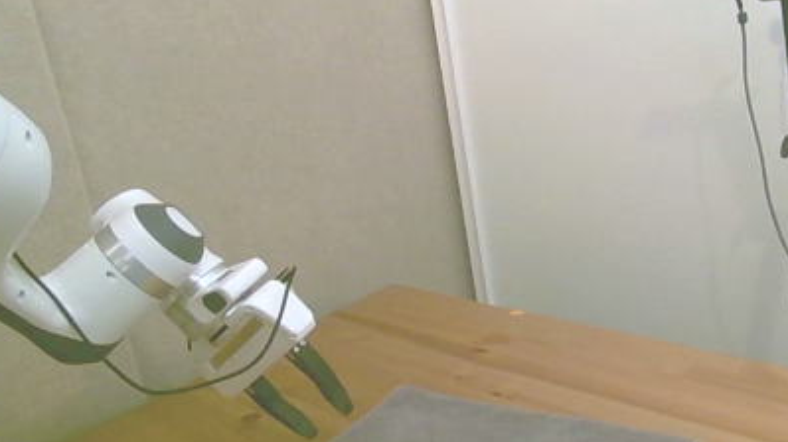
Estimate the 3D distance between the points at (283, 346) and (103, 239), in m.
0.213
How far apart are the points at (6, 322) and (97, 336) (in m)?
0.088
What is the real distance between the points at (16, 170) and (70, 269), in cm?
21.5
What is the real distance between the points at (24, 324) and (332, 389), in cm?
31.5
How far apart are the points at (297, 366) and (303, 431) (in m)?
0.110
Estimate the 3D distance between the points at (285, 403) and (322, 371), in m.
0.096
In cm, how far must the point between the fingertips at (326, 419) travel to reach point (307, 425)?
4.0
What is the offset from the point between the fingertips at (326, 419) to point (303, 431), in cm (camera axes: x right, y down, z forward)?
-3.2, 1.9, 1.6
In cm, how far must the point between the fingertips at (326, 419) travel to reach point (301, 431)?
4.1
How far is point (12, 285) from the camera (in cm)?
67.8
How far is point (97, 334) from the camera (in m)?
0.766
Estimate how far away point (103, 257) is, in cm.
76.2
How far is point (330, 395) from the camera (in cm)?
88.0
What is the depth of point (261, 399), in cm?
93.6
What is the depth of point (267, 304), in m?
0.837
